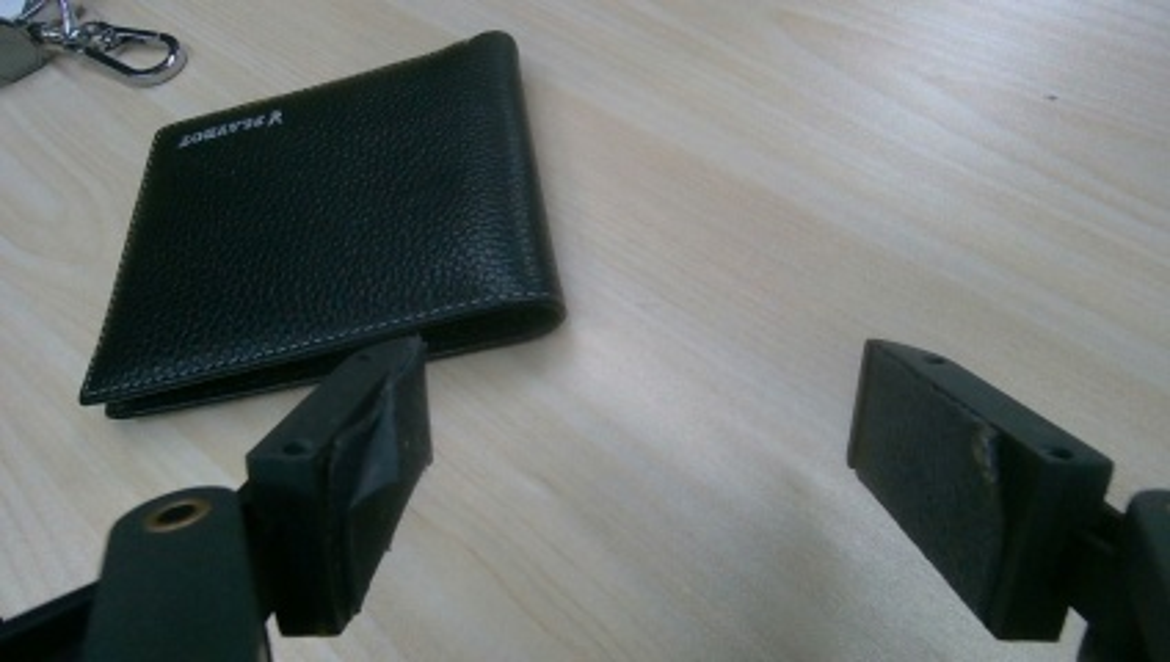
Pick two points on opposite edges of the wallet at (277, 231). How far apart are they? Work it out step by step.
Actual span ≈ 11.3 cm
Edge pixels: (121, 262), (535, 181)
Span in the image = √((535 - 121)² + (262 - 181)²) = 422 px
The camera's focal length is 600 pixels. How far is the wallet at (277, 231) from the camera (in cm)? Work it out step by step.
Depth = focal length · actual span / span in the image = 600 · 11.3 / 422 = 16.1 cm
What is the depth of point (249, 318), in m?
0.14
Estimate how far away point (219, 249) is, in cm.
15.4
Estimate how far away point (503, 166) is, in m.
0.15
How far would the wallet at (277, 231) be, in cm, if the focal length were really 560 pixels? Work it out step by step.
Depth = focal length · actual span / span in the image = 560 · 11.3 / 422 = 15.0 cm
